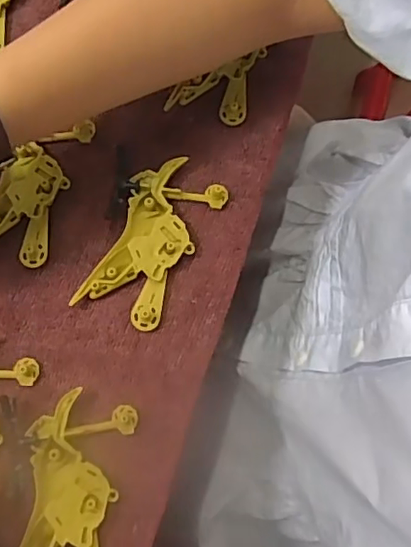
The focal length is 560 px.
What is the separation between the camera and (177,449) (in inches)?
12.04

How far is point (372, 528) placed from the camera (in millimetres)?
298

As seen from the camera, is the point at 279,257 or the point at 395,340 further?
the point at 279,257

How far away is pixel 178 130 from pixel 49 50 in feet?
0.38

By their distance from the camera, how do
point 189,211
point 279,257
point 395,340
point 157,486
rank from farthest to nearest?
point 279,257 > point 189,211 > point 157,486 > point 395,340

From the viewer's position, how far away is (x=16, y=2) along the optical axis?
1.164 feet

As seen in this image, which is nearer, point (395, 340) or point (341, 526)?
point (395, 340)

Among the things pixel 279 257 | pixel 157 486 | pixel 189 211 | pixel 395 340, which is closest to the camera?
pixel 395 340

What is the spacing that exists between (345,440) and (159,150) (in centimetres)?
19.3

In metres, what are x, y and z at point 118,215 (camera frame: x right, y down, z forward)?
(-0.052, -0.034, 0.326)

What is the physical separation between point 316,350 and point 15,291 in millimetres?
191

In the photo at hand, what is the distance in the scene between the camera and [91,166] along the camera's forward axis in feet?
1.10

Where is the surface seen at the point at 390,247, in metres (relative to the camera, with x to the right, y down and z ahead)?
(0.090, -0.014, 0.294)

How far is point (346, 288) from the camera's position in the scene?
35.3 cm

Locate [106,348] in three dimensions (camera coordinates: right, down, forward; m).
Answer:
(-0.057, 0.042, 0.314)

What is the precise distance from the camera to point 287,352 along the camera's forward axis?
40.1 cm

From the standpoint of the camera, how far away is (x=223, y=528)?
44.2 cm

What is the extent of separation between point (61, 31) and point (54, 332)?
0.16 m

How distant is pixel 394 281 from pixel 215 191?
0.358ft

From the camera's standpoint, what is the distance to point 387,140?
0.50m

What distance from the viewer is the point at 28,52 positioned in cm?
24.8

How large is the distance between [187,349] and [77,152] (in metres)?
0.14

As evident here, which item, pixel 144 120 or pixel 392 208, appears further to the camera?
pixel 144 120
